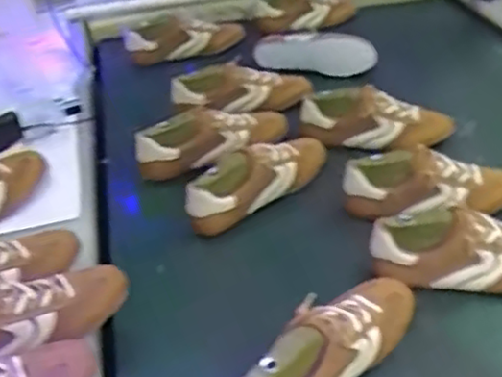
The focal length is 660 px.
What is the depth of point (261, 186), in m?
0.898
